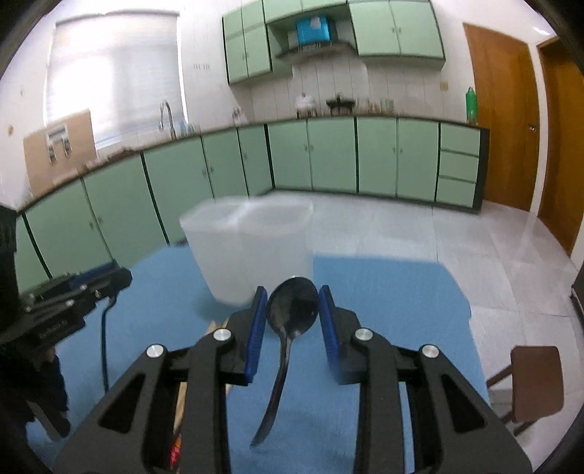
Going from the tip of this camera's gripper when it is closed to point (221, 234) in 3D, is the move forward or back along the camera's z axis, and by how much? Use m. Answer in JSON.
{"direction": "forward", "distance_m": 0.085}

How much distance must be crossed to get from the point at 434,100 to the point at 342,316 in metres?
2.442

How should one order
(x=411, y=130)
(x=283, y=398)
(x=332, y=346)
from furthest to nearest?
1. (x=411, y=130)
2. (x=283, y=398)
3. (x=332, y=346)

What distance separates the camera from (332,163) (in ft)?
6.448

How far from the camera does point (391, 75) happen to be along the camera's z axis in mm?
1641

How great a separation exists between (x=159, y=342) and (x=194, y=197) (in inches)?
57.27

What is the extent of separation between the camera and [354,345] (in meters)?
0.074

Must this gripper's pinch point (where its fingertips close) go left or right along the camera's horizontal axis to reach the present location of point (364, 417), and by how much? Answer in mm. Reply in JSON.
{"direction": "right", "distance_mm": 18}

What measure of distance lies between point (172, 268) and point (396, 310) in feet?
1.261

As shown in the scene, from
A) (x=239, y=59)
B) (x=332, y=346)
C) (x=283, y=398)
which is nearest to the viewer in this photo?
(x=332, y=346)

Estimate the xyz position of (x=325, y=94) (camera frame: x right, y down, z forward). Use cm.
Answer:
(35.8, -158.7, 208.4)

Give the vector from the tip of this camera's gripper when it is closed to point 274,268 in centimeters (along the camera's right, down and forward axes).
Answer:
(-1.9, -0.8, 8.8)

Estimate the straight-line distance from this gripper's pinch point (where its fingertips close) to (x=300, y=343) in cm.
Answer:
12.5

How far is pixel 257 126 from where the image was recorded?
1.986 m

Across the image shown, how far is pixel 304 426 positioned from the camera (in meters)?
0.143

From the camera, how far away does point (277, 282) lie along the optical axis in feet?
0.745

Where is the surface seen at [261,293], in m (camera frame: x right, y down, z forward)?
(-0.016, 0.028, 0.111)

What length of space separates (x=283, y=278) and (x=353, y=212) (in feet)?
5.250

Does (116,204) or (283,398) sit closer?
(283,398)

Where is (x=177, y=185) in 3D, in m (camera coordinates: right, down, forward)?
(-0.789, -0.367, 1.363)

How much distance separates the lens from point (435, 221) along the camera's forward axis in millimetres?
1452

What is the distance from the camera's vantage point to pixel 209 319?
265 millimetres

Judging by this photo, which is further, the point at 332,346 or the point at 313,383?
the point at 313,383

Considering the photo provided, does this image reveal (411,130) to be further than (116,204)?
Yes

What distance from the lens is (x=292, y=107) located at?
2337 mm

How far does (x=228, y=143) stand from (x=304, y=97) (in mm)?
956

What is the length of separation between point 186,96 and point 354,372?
2.465 metres
